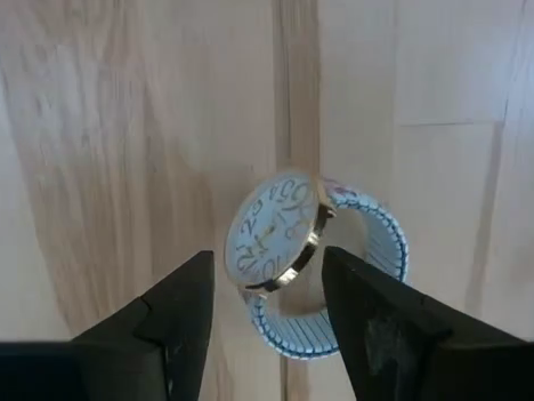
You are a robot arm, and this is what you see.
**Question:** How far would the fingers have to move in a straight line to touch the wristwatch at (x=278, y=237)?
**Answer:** about 0.011 m

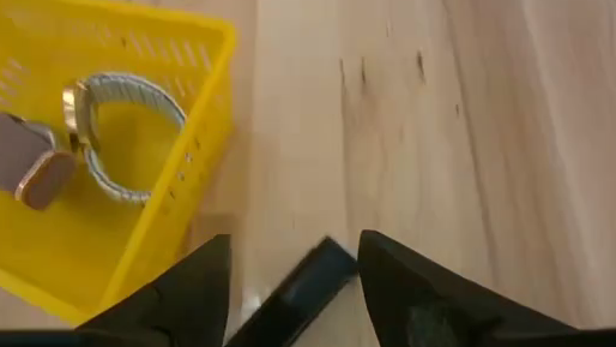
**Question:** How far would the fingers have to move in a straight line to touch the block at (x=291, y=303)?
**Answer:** about 0.046 m

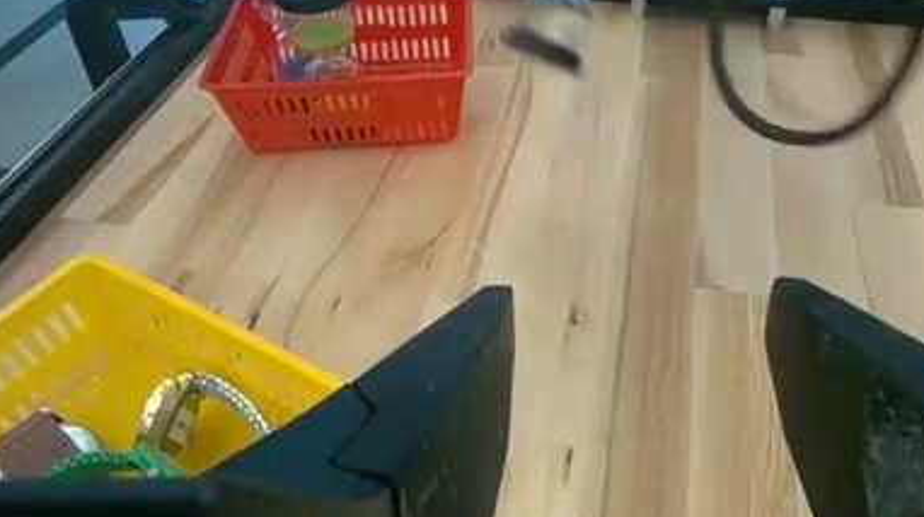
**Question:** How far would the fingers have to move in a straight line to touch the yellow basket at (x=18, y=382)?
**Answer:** about 0.323 m

